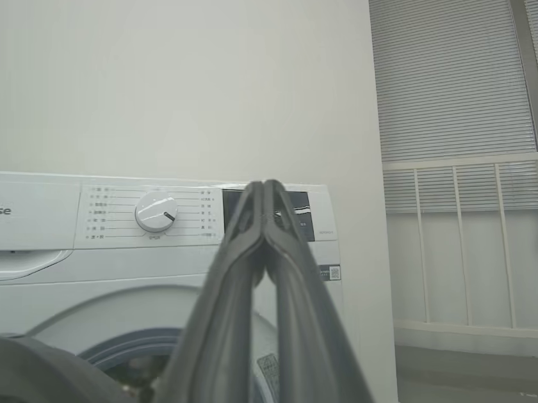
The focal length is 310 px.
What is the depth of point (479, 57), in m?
1.401
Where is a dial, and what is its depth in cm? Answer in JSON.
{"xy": [154, 211], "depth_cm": 43.2}
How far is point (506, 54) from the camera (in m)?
1.358
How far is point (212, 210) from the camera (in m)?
0.469
